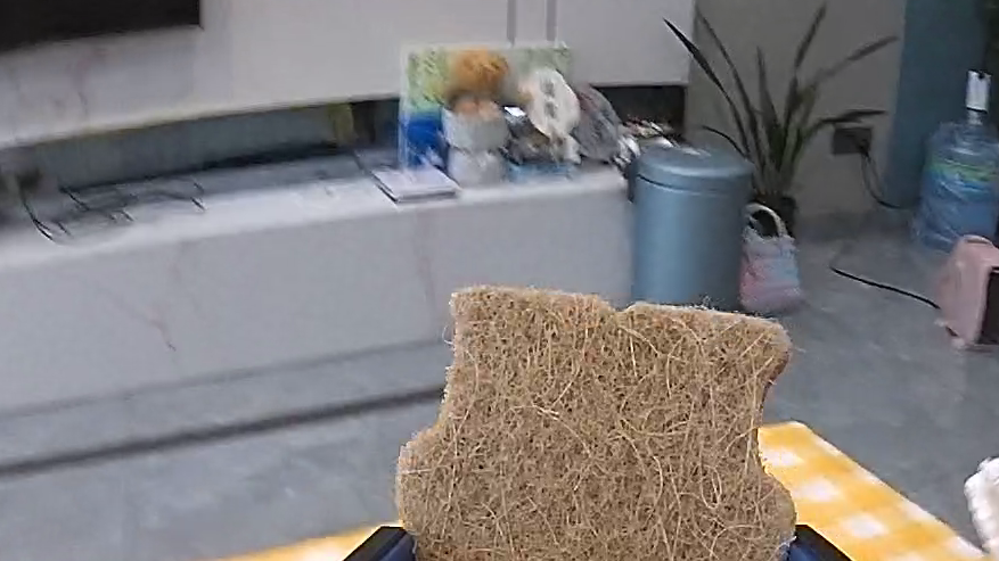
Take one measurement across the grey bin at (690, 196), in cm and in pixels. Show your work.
Actual size ≈ 22.7 cm
Edge pixels: (635, 220), (742, 232)
Size in pixels = √((742 - 635)² + (232 - 220)²) = 108 px
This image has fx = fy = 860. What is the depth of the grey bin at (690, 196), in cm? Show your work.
Depth = focal length × actual size / size in pixels = 860 × 22.7 / 108 = 180.8 cm
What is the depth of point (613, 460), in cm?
14.5
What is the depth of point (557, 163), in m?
1.927
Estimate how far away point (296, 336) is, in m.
1.668
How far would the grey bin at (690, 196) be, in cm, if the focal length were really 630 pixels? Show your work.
Depth = focal length × actual size / size in pixels = 630 × 22.7 / 108 = 132.4 cm
